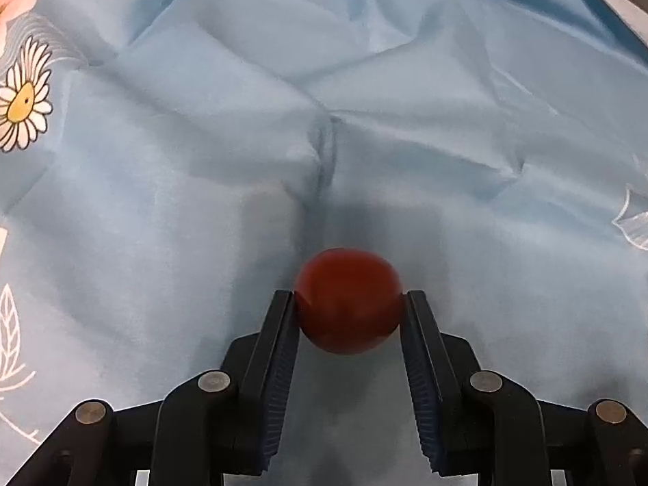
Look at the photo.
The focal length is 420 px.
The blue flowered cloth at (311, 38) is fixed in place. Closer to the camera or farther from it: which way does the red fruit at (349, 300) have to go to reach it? farther
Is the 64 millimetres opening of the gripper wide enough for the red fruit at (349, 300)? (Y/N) Y
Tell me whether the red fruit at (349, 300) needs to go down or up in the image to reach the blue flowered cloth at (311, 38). up
